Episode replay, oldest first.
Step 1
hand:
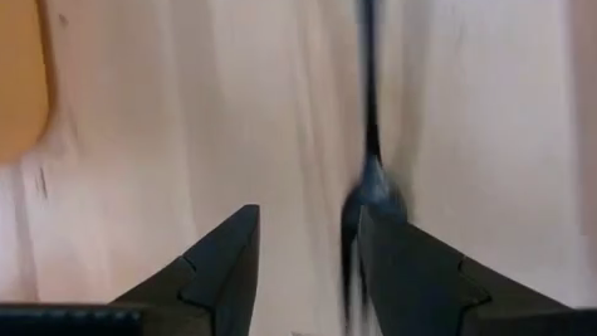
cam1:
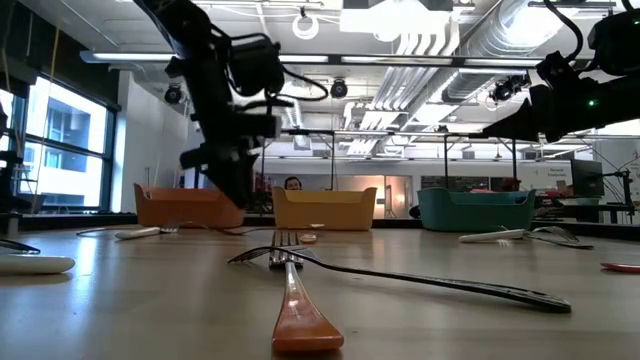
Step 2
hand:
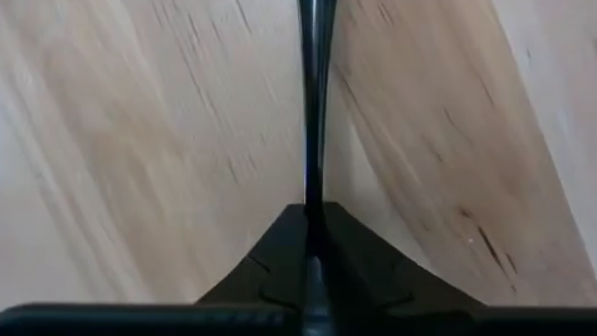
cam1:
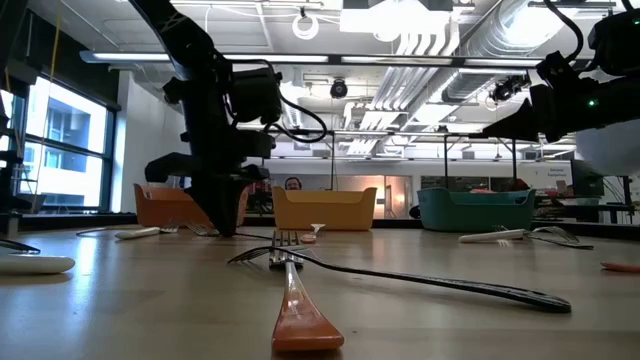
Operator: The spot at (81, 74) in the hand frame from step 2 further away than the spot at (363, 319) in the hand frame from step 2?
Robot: Yep
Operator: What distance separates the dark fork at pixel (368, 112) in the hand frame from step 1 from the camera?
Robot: 14.7 centimetres
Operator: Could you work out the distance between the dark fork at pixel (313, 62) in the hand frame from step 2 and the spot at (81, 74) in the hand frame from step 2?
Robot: 6.1 centimetres
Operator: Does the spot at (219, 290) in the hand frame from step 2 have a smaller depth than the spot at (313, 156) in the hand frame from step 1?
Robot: Yep
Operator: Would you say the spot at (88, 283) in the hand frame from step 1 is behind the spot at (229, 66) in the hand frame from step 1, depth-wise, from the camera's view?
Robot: Yep
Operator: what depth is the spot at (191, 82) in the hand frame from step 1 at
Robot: 16.2 centimetres
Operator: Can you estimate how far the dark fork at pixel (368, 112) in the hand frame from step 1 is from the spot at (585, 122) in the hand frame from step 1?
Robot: 6.7 centimetres
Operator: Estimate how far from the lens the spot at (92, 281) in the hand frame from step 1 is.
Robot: 18.5 centimetres
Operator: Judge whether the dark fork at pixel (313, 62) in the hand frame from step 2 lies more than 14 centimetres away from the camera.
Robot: Nope
